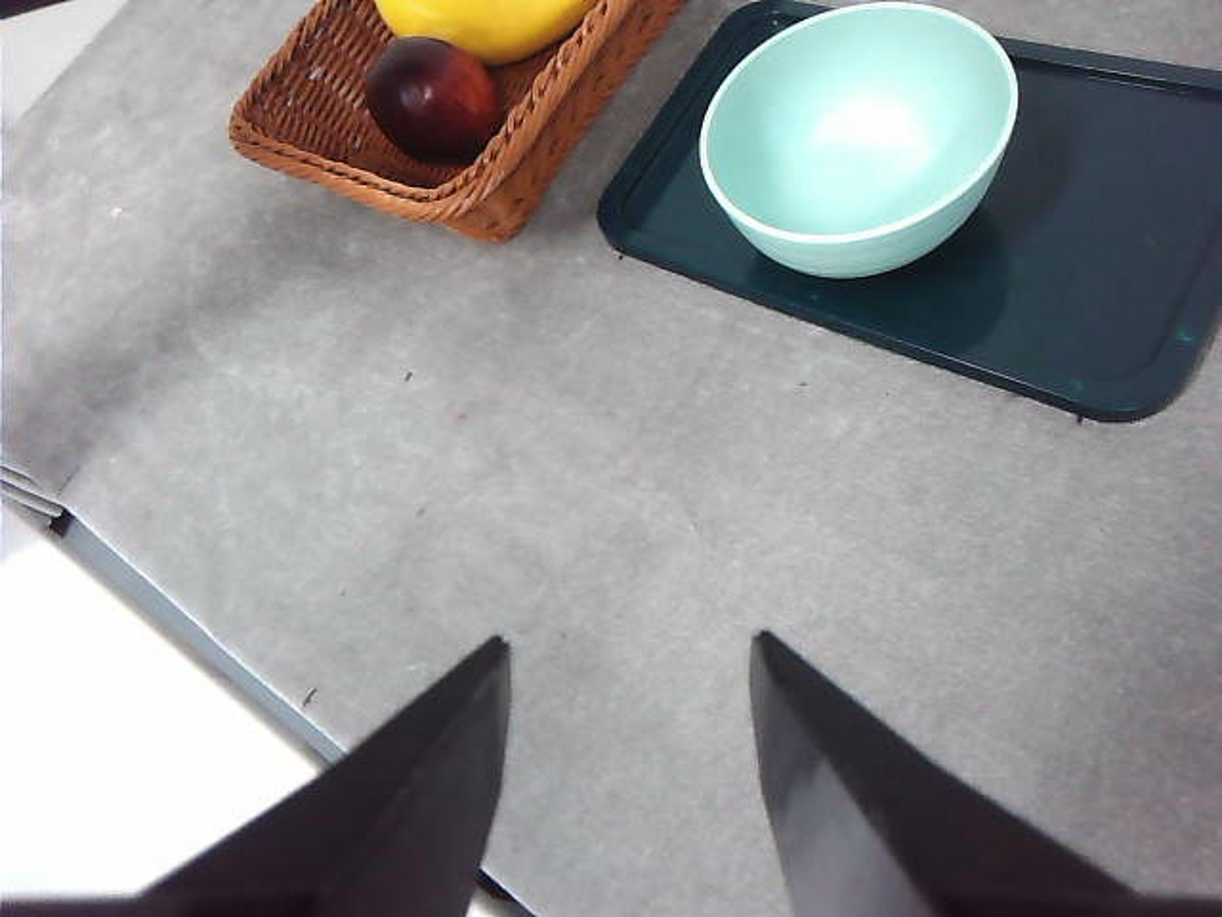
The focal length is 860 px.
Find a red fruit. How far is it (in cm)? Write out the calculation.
Location: (430, 94)
Opposite edges: (397, 146), (467, 53)
Apparent size = sqrt((467 - 397)^2 + (146 - 53)^2) = 116 px
Physical size: about 5.9 cm
Distance from the camera = focal length * physical size / apparent size = 860 * 5.9 / 116 = 43.7 cm
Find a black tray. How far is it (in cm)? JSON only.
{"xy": [1075, 295], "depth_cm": 33.5}
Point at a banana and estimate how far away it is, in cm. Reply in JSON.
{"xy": [499, 29], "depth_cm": 46.1}
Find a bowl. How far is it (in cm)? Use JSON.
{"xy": [854, 138], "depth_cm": 39.0}
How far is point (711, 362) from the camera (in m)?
0.380
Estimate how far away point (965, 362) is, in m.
0.336
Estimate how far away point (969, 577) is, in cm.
30.7
